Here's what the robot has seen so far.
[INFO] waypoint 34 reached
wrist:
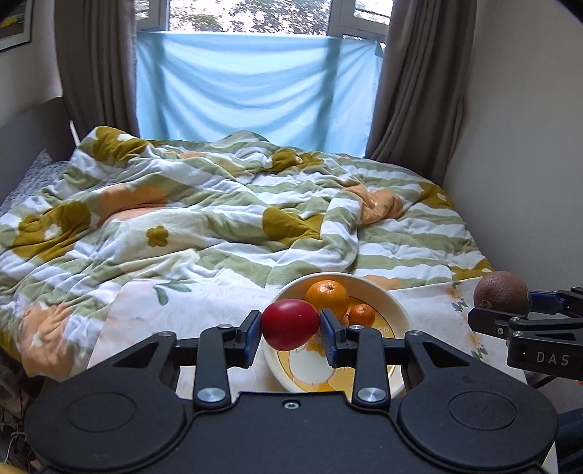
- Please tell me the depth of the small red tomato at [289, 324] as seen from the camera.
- I'd estimate 131 millimetres.
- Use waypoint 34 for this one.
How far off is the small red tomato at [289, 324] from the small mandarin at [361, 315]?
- Just about 223 millimetres.
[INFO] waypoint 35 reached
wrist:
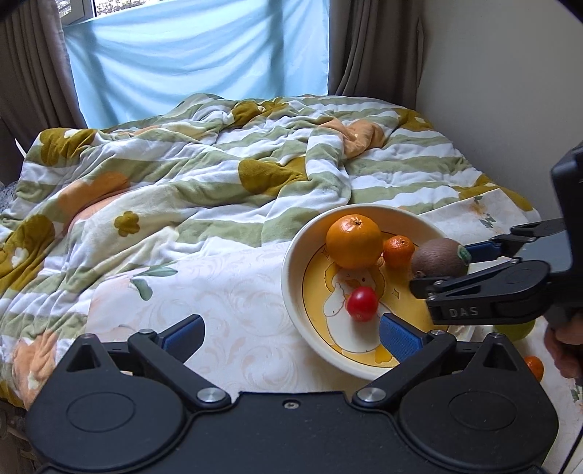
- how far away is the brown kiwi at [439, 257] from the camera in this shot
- I'd say 211 millimetres.
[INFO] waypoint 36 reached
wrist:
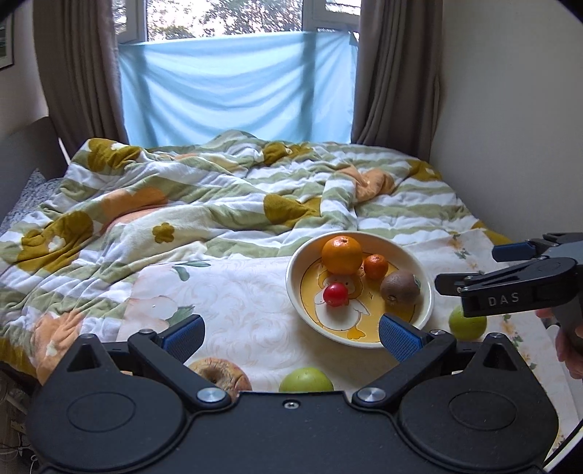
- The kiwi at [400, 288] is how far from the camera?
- 313 millimetres, roughly.
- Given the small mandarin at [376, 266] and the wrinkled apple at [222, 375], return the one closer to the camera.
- It's the wrinkled apple.
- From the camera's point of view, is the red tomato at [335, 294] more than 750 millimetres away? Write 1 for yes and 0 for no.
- 0
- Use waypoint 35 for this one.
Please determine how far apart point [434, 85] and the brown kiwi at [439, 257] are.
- Roughly 1183 millimetres.
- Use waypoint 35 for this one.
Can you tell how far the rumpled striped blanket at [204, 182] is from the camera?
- It's roughly 615 millimetres from the lens.
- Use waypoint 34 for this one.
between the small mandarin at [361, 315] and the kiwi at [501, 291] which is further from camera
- It's the small mandarin.
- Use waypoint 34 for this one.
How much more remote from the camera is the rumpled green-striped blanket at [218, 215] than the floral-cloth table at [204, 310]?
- That's about 384 millimetres.
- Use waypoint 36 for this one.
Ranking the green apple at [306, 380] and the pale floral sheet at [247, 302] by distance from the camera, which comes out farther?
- The pale floral sheet, by depth.
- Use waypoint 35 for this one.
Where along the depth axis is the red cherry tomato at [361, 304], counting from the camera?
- I'd say 226 millimetres.
